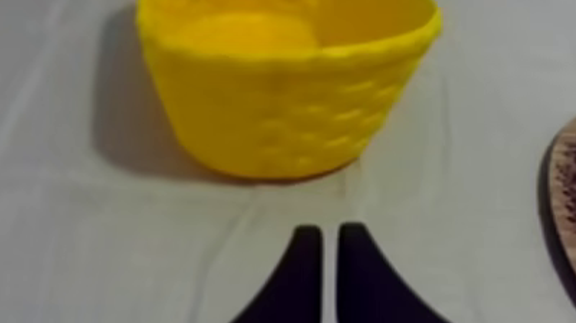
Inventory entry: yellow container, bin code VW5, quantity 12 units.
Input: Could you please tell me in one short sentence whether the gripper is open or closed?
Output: The gripper is nearly closed, with just a narrow gap between its fingertips.
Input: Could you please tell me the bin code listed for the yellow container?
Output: The bin code listed is VW5.
Input: Which object, pixel [71, 180] or the basket near [285, 100], has more distance to the camera?
Output: Probably pixel [71, 180].
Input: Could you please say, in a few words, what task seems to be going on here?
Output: Tabletop pick-and-place
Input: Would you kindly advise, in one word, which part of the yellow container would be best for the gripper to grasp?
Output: Rim
